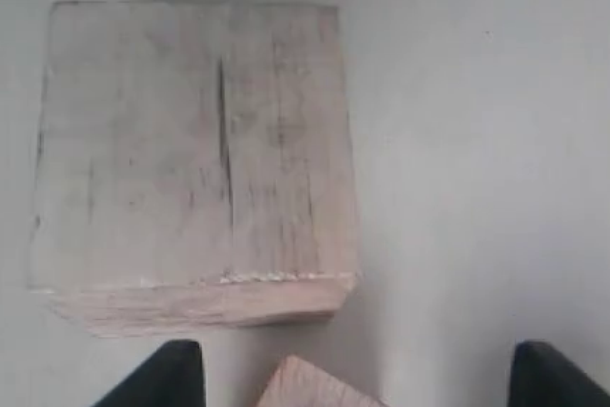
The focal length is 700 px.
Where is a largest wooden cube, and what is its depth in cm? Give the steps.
Pixel: (194, 195)
Edge pixels: (37, 169), (351, 169)
Size in the image = 351 - 37 = 314 px
Real size ≈ 7.6 cm
Depth = focal length * real size / size in the image = 700 * 7.6 / 314 = 16.9 cm
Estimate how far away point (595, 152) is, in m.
0.290
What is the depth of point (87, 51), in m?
0.182
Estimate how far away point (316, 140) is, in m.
0.182
